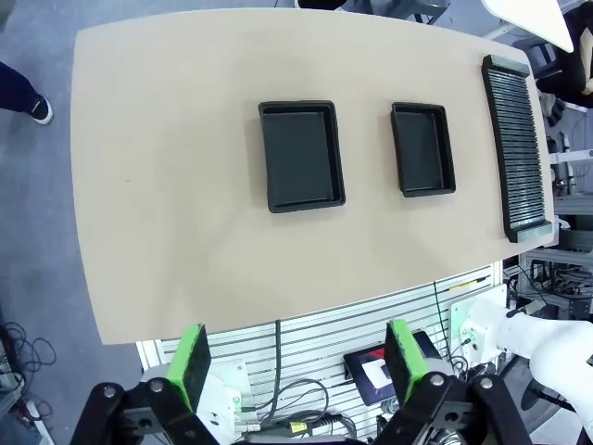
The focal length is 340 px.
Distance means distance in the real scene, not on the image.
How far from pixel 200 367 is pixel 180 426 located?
4.8 cm

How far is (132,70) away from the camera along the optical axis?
500mm

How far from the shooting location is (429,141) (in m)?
0.664

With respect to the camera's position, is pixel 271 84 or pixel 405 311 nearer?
pixel 271 84

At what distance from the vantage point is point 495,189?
0.724 m

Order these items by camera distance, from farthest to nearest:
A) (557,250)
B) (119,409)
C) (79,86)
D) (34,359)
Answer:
(557,250) → (34,359) → (79,86) → (119,409)

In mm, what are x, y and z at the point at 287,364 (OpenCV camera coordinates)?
(-22, 333, 756)

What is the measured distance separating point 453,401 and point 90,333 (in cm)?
162.6

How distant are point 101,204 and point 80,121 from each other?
0.156 meters

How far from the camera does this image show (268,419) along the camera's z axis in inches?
27.68

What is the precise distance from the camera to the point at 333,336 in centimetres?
78.0

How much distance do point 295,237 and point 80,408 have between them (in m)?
1.589

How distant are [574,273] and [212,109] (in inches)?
95.25

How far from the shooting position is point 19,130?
113.2cm

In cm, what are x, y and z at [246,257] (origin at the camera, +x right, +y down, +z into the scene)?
(-8.7, 5.4, 57.7)

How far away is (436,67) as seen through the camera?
2.172 feet

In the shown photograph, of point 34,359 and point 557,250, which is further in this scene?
point 557,250

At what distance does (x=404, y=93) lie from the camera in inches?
25.27

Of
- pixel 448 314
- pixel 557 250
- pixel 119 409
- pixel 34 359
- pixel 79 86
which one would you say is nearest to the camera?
pixel 119 409

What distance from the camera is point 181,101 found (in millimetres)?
529

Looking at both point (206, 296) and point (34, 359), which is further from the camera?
point (34, 359)

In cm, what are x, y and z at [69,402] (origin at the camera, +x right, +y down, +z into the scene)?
(-116.7, 90.8, 125.2)

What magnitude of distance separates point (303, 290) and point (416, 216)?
280mm
